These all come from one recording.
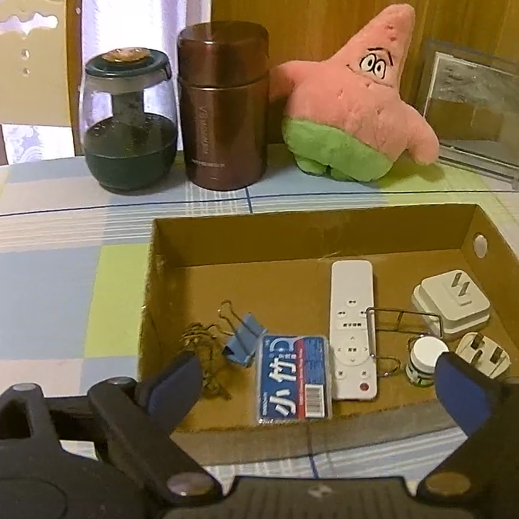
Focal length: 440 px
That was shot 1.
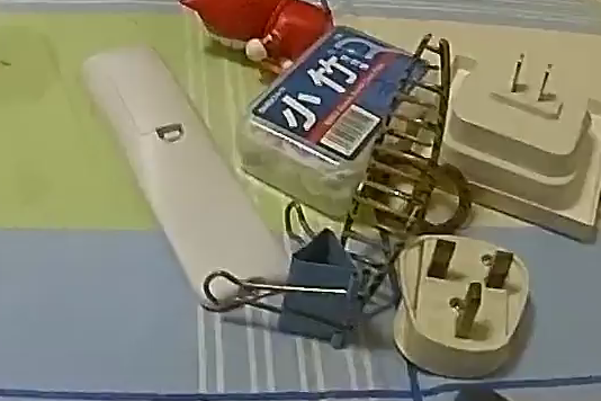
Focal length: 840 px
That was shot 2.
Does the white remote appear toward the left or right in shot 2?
left
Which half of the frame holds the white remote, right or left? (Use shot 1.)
right
